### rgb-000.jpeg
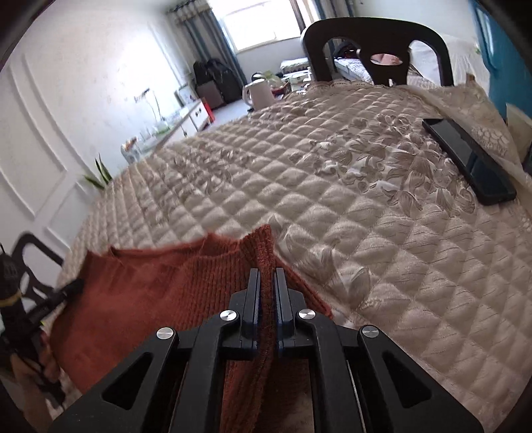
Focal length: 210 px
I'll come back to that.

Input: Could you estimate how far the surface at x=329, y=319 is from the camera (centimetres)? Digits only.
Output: 7.3
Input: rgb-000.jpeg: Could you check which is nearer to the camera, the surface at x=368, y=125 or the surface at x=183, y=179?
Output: surface at x=368, y=125
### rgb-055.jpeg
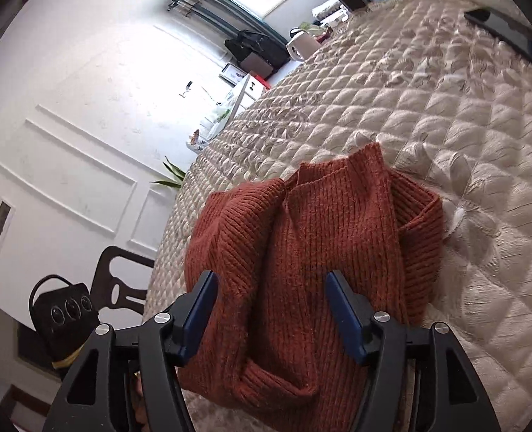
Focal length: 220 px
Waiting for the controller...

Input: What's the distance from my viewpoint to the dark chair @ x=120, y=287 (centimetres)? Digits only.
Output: 72.2
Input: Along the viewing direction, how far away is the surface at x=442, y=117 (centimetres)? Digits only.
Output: 10.8
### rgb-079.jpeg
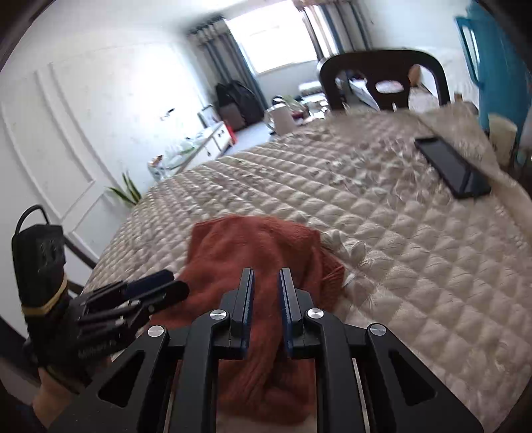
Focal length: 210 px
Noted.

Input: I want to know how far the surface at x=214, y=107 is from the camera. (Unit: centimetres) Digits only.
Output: 341.6
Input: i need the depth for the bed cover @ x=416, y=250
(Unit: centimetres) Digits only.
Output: 16.2
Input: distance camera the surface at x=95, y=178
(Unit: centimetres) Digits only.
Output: 123.9
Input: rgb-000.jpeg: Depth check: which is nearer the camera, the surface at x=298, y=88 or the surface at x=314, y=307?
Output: surface at x=314, y=307
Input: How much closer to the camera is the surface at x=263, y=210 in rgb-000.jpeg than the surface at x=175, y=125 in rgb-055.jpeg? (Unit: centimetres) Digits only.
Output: 175.3
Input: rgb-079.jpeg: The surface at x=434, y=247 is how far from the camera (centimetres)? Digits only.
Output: 15.3
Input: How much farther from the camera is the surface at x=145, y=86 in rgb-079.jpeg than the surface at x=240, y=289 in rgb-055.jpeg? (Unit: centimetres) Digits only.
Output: 165.7
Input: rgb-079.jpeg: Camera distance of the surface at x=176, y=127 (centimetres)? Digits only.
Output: 234.1
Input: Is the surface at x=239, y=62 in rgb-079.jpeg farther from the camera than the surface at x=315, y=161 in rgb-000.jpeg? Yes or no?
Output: yes
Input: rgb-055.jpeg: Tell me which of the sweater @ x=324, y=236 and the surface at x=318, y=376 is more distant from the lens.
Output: sweater @ x=324, y=236
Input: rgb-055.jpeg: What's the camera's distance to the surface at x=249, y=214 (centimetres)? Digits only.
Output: 15.0
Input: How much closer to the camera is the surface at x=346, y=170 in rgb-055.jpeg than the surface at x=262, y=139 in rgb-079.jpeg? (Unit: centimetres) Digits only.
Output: 271.5
